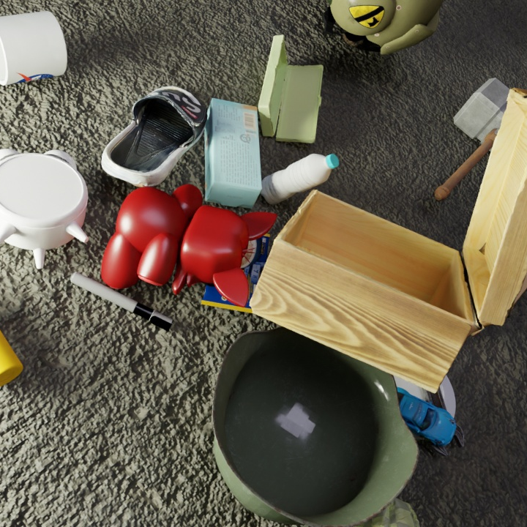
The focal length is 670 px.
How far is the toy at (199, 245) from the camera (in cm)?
86.0
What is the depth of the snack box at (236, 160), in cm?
102.0
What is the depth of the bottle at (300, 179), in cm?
97.9
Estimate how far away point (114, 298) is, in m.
0.85
